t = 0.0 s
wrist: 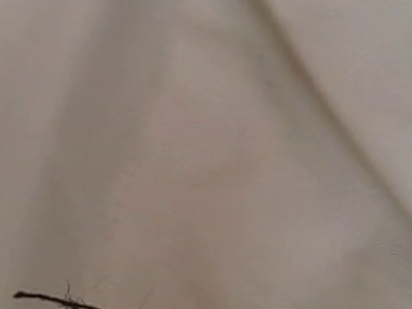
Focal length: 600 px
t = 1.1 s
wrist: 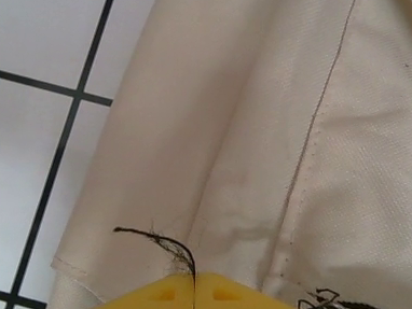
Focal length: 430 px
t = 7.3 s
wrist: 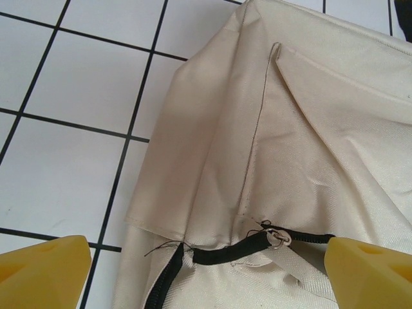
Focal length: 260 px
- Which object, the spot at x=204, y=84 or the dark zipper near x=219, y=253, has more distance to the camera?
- the spot at x=204, y=84
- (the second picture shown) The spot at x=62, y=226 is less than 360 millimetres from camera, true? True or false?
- true
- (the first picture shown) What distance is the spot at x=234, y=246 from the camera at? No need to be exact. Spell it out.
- one hundred fifty-four millimetres
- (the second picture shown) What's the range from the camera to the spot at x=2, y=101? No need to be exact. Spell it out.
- two hundred five millimetres
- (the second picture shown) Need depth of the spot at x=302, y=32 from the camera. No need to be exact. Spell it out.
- one hundred forty-six millimetres
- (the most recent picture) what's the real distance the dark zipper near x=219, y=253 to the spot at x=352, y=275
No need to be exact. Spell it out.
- eighty-eight millimetres
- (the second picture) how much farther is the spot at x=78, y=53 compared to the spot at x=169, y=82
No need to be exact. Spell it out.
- fifty-two millimetres
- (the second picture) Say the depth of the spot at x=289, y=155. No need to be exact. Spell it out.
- one hundred forty-six millimetres
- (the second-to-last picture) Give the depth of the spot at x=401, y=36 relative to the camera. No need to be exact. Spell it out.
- one hundred fifty-three millimetres
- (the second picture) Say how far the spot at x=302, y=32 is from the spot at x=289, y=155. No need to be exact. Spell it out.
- forty-two millimetres
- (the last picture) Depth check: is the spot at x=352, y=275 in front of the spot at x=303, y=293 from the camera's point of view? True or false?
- true
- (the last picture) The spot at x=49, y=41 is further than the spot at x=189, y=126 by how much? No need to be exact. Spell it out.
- sixty-one millimetres
